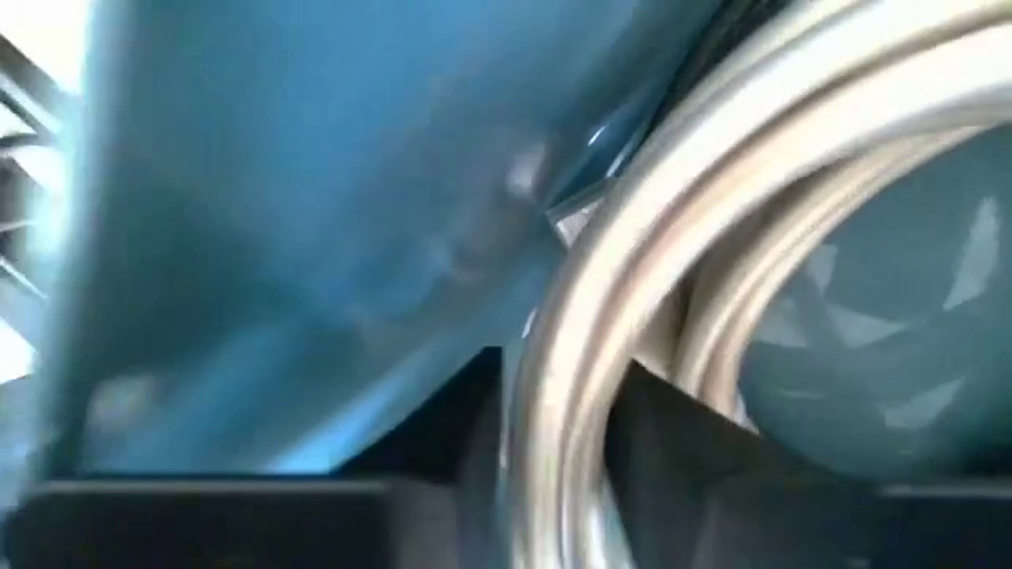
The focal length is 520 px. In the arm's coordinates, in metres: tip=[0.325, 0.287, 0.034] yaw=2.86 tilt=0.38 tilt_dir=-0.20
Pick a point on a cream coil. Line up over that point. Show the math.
Cream coil: pixel (634, 316)
Where the gripper would land: (553, 369)
Error right in the picture ≈ 0.016 m
Error up in the picture ≈ 0.020 m
Picture right, in the arm's axes = (cos(yaw), sin(yaw)) = (cos(2.86), sin(2.86)) = (-0.961, 0.278)
Picture up, in the arm's axes = (-sin(yaw), cos(yaw)) = (-0.278, -0.961)
Move = error right × picture right + error up × picture up = 0.016 × (-0.961, 0.278) + 0.020 × (-0.278, -0.961) = (-0.021, -0.015) m
Target = tip + move = (0.325, 0.287) + (-0.021, -0.015) = (0.304, 0.272) m
Length of the move = √((-0.021)² + (-0.015)²) = 0.026 m
Lined up already (within 0.02 m)? 0.026 ≥ 0.02, so no
